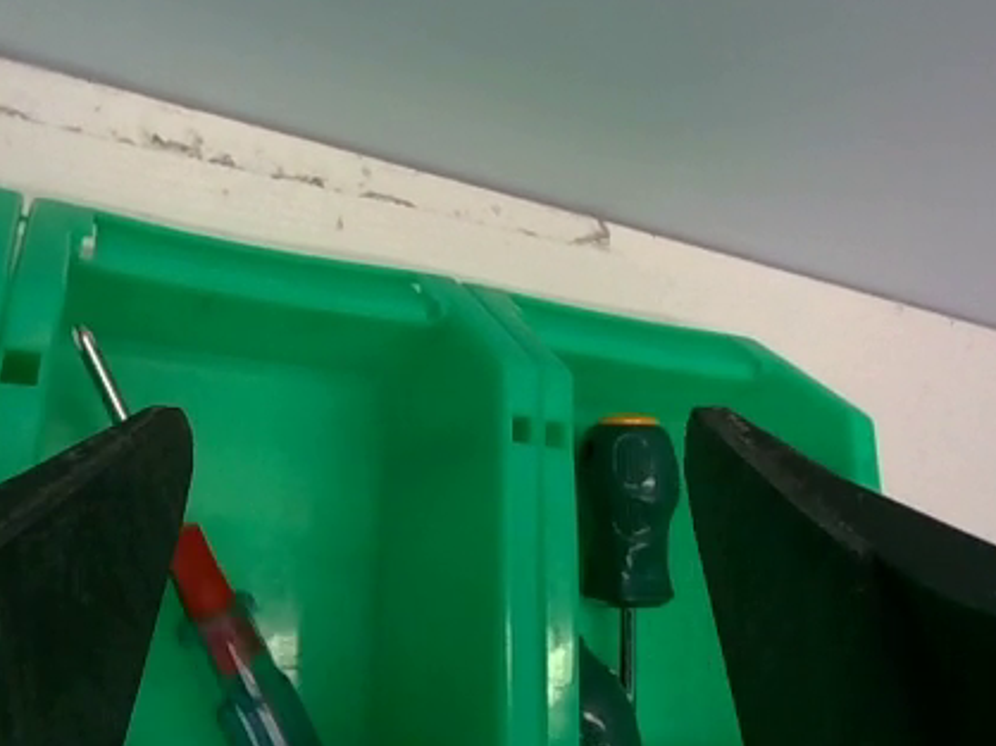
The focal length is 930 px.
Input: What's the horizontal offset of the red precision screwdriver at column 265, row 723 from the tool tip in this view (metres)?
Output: 0.05 m to the left
